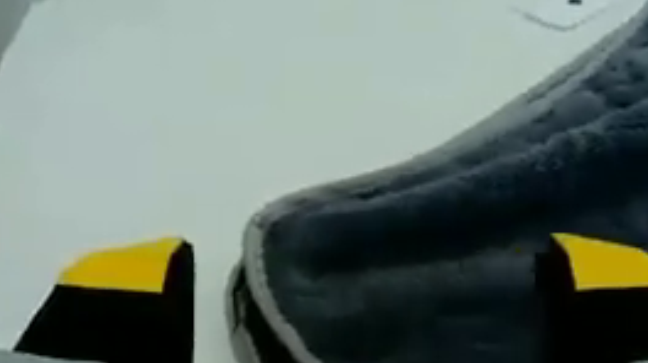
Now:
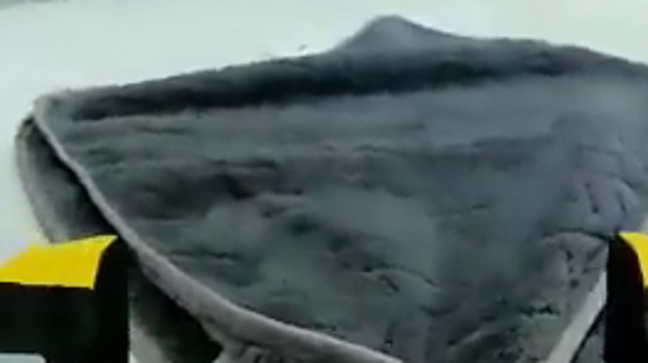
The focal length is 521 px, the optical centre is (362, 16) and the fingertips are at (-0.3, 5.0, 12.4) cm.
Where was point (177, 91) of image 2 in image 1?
[483, 207]
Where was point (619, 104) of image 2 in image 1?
out of view
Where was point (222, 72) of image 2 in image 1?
[537, 150]
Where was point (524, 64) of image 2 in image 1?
out of view
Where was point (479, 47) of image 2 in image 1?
out of view
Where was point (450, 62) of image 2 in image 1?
out of view
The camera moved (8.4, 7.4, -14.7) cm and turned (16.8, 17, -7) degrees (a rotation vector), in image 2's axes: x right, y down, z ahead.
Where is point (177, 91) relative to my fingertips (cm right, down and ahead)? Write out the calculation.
Same point in image 1: (483, 207)
Lens distortion: large, but it mostly cancels out here
Without the rotation = (483, 207) rotated by (-16.8, -17, 7) degrees = (294, 408)
Disparity in y = 408 - 91 = 317 px
Pixels from centre = 408 - 16 = 392 px
Depth = (focal length × move down - pixels from centre × move ahead) / disparity = (521 × 7.4 - 392 × (-14.7)) / 317 = (3855.4 - (-5762.4)) / 317 = 9617.8 / 317 = 30.3 cm
Right of the camera ≈ -11.3 cm
Down from the camera ≈ 4.7 cm
Offset = (right, down, depth) - fingertips = (-11.3, 4.7, 30.3) - (-0.3, 5.0, 12.4) = (-11.0, -0.3, 17.9) cm
Is that point where the fingertips would close? no
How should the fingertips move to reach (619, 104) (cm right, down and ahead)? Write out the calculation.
Same point in image 1: out of view, so can't triangulate
Estimated depth ≈ 27.6 cm
Right of the camera ≈ 15.1 cm
Down from the camera ≈ 5.2 cm
Offset = (right, down, depth) - fingertips = (15.1, 5.2, 27.6) - (-0.3, 5.0, 12.4) = (15.4, 0.2, 15.2) cm
Is that point where the fingertips would close? no
